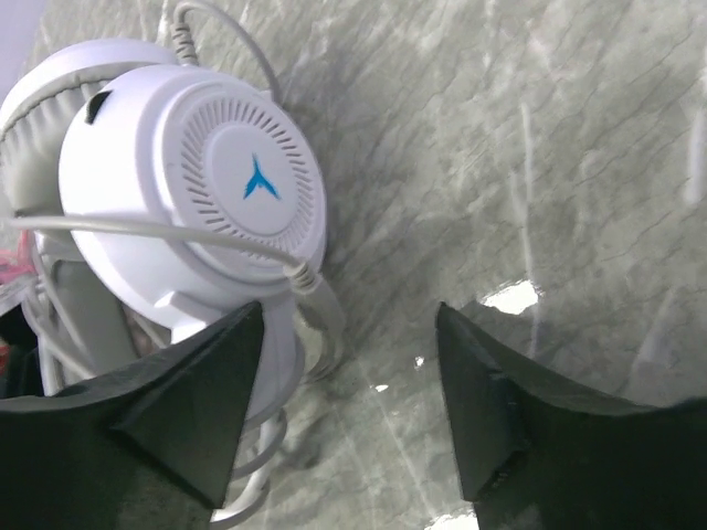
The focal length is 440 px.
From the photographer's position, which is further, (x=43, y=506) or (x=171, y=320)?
(x=171, y=320)

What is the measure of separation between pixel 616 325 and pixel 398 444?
0.089 metres

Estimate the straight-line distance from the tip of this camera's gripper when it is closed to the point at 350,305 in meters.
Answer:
0.035

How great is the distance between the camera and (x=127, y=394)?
7.4 cm

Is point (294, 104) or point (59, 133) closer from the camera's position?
point (59, 133)

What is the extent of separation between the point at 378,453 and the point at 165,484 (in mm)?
107

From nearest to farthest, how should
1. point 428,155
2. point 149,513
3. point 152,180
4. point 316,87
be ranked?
point 149,513 < point 152,180 < point 428,155 < point 316,87

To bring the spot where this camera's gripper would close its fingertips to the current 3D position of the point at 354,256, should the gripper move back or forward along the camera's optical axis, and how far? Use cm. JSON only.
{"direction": "forward", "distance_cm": 3.6}

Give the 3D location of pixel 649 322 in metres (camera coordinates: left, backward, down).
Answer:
(-0.079, -0.118, 0.016)

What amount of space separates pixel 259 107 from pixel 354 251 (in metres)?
0.069

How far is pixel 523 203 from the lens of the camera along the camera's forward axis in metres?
0.141

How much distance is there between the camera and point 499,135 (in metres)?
0.148

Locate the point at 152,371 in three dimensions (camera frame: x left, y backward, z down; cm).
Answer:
(4.3, -8.9, 2.2)

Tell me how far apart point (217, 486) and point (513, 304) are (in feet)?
0.331

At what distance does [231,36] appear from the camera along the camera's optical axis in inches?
10.07

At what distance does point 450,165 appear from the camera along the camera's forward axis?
0.159 m

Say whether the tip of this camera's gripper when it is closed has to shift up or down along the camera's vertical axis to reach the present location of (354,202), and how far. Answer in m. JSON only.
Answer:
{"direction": "up", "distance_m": 0.044}

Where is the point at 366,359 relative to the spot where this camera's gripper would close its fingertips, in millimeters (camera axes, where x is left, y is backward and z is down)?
(-7, -28, 21)

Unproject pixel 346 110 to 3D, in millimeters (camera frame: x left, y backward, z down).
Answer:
(7, -193, -68)

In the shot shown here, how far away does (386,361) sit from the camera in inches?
6.75

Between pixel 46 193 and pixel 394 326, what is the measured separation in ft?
0.451

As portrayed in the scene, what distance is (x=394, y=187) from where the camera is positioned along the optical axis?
0.174 meters

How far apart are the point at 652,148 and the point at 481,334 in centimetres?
7.1

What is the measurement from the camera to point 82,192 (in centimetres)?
12.2

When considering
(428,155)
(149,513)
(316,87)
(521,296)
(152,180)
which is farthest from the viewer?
(316,87)

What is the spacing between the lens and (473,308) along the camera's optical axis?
0.150 m

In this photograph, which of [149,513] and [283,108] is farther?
[283,108]
